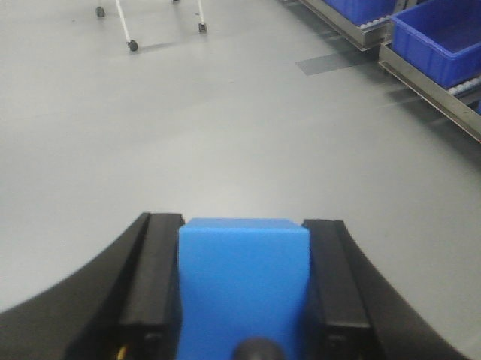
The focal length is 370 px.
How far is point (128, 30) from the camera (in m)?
2.16
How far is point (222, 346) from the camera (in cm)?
11.2
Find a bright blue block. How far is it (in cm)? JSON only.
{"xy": [244, 266], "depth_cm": 11.0}
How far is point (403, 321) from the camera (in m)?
0.08
